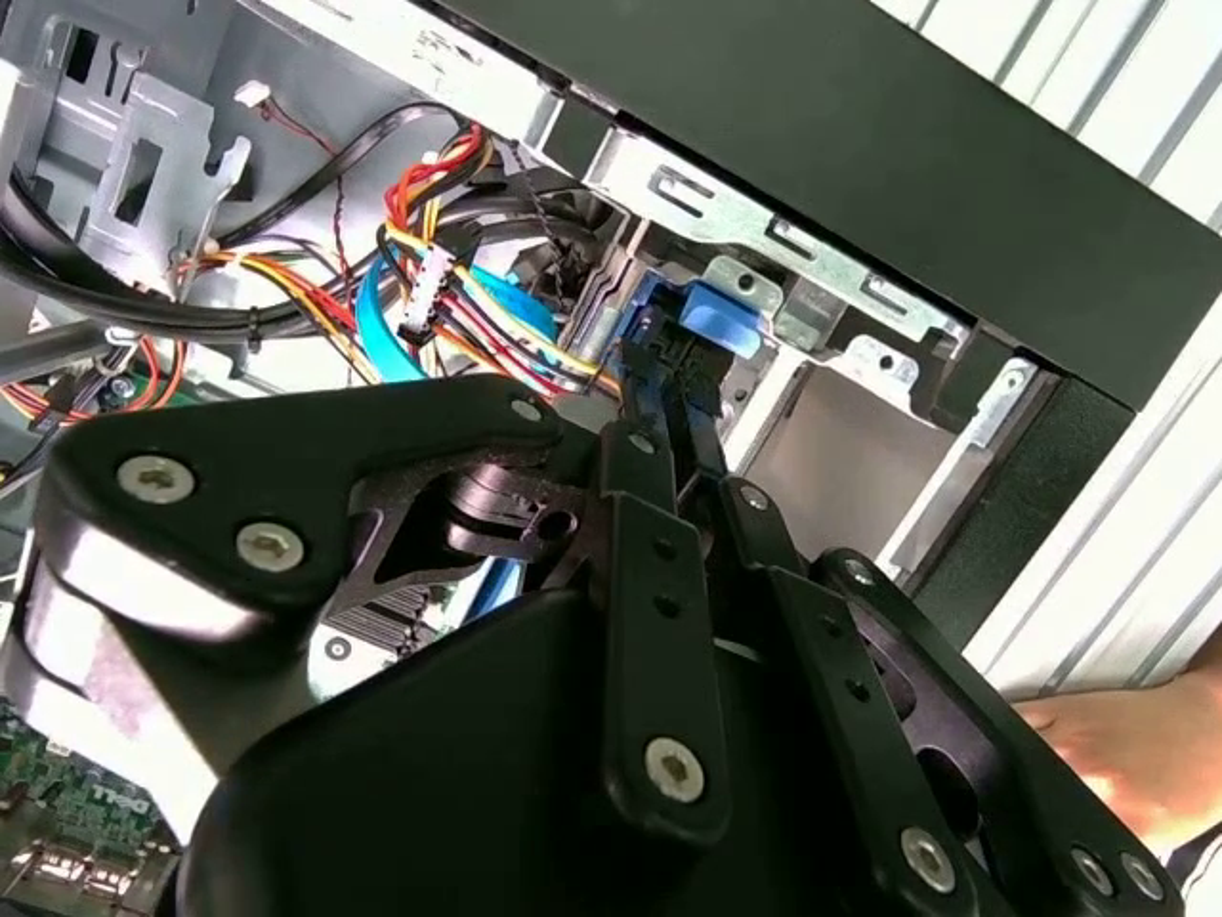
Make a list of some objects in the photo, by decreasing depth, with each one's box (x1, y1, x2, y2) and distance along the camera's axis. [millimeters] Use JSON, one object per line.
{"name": "green circuit board", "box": [0, 699, 174, 856], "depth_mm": 352}
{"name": "black cable", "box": [220, 103, 466, 250], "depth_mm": 275}
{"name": "white cable connector", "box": [233, 80, 271, 109], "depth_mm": 269}
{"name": "black cable", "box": [474, 216, 600, 248], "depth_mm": 232}
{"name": "black cable", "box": [439, 191, 584, 227], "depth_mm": 229}
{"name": "blue flat cable", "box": [472, 267, 559, 342], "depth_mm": 202}
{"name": "blue flat cable", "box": [355, 258, 428, 382], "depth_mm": 155}

